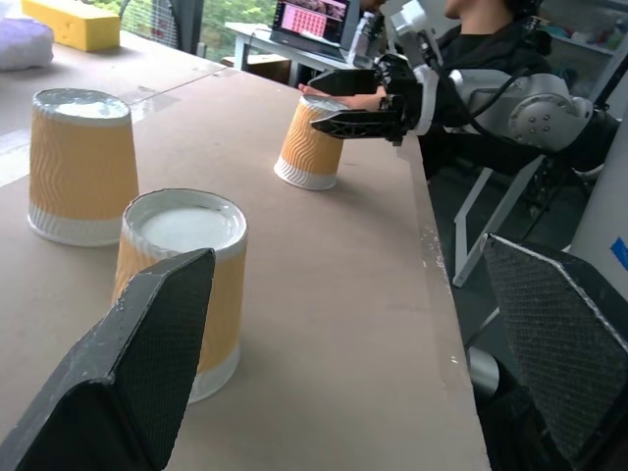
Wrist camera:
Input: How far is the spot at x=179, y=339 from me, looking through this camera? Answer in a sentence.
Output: That's 3.0 inches.
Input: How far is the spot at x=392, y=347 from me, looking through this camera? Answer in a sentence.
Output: That's 10.0 inches.
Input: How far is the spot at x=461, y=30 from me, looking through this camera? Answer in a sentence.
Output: That's 38.1 inches.
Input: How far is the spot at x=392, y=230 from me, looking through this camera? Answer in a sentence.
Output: That's 15.2 inches.
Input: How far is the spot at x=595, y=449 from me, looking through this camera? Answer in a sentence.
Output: That's 2.5 inches.
